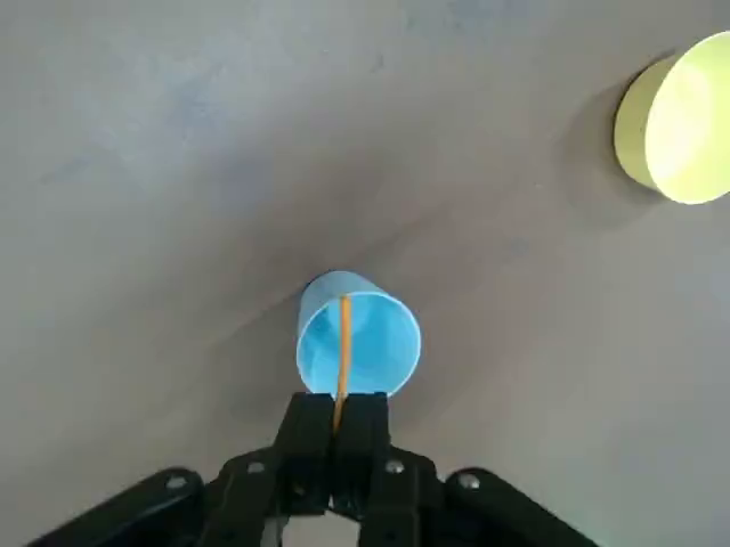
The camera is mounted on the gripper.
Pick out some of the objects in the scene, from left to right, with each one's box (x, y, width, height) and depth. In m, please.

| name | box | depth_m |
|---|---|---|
| blue cup | [297, 271, 124, 126] | 0.314 |
| yellow cup | [614, 32, 116, 172] | 0.362 |

